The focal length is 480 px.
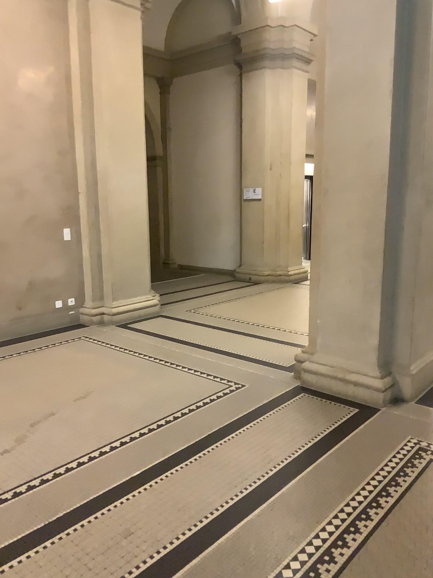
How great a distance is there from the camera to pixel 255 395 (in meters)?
3.87

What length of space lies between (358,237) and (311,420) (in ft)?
4.66

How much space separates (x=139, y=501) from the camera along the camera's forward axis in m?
2.50

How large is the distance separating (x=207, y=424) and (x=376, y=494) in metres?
1.24

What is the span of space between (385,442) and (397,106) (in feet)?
7.73

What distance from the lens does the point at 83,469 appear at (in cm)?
281

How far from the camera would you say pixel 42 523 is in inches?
91.3

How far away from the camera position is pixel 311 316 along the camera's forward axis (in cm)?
398

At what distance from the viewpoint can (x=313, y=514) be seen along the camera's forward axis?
2.37 m

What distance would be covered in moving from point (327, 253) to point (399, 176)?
78cm

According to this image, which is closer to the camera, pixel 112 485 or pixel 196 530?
pixel 196 530

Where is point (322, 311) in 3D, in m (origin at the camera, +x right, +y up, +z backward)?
(0.88, -0.24, -3.94)

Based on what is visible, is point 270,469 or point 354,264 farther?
point 354,264

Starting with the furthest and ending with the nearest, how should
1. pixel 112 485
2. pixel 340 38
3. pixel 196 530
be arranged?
pixel 340 38 → pixel 112 485 → pixel 196 530

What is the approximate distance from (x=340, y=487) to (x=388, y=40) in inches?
115

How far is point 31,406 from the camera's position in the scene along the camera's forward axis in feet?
12.0

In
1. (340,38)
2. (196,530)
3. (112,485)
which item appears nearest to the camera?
(196,530)

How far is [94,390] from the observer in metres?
3.96

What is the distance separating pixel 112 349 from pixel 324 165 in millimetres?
2793

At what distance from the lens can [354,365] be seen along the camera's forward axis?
3.82 meters

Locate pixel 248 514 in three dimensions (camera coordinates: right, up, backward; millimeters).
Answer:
(161, -1149, -2367)

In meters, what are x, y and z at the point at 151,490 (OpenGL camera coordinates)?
(-0.35, -1.13, -2.60)

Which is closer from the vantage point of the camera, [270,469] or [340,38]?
[270,469]
